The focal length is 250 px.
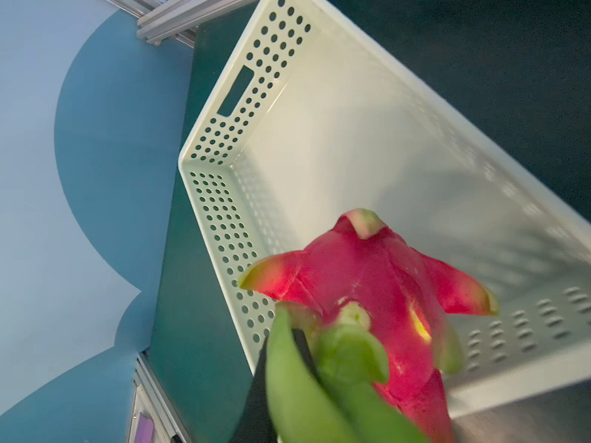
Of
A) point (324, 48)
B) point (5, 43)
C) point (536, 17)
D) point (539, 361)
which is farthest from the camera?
point (5, 43)

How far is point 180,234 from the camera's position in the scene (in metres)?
0.495

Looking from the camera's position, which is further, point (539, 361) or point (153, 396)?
point (153, 396)

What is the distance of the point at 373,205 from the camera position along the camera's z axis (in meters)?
0.252

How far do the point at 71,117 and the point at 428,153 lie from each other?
0.529 metres

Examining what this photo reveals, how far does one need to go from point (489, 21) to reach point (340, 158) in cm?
14.8

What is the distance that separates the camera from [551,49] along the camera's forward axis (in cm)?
18.3

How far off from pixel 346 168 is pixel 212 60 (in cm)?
33.5

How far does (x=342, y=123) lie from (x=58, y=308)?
1.967 ft

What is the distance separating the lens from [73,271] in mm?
445

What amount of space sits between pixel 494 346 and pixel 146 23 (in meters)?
0.606

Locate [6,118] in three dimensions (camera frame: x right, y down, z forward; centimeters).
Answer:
(-43.2, -14.3, 32.3)

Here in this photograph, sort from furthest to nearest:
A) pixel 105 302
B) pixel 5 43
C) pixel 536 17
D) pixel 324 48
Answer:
pixel 105 302 → pixel 5 43 → pixel 324 48 → pixel 536 17

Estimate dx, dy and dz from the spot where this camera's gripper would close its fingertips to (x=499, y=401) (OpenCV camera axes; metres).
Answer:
(0.105, 0.036, 0.041)

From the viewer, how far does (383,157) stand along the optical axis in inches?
9.68

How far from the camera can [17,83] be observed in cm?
32.2

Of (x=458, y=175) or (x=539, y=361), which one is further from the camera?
(x=458, y=175)

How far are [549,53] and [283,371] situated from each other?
0.256m

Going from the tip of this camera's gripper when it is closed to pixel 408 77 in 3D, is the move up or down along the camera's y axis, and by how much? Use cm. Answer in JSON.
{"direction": "up", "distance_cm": 12.6}

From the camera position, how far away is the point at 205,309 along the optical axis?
43.3 cm

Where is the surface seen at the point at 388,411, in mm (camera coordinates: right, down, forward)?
(25, 49, 74)

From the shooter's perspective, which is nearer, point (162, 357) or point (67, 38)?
point (67, 38)

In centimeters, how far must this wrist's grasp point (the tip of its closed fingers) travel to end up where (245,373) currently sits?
32.5

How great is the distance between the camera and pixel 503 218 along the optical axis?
194 mm

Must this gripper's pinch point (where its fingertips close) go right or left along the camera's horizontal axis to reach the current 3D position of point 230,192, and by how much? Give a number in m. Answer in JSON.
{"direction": "left", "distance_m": 0.091}

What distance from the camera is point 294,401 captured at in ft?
0.216

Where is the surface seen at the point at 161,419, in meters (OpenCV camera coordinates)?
(-0.284, 0.386, 0.512)
